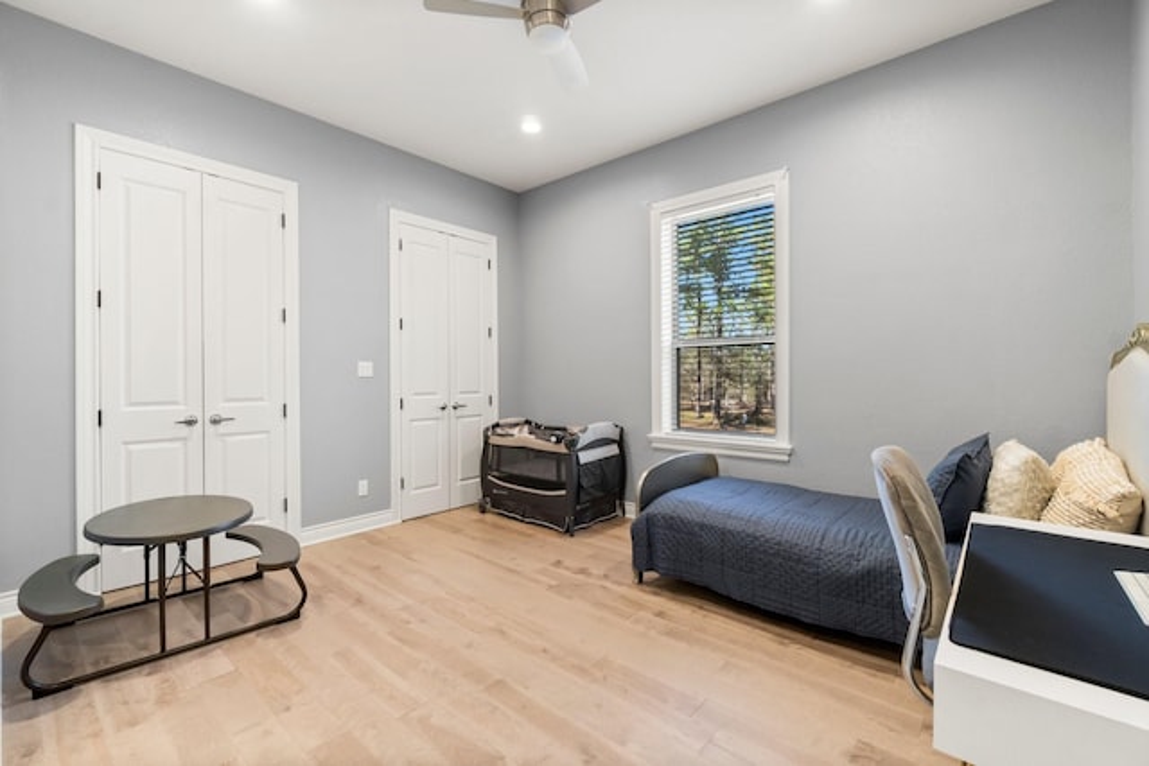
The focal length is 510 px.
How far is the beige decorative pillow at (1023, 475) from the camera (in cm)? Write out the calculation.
Endpoints: (1016, 439), (1000, 516)
Real size: about 31.7 cm
Size in pixels = sqrt((1016 - 1000)^2 + (516 - 439)^2) = 79 px
Distance = focal length * real size / size in pixels = 510 * 31.7 / 79 = 204.6 cm
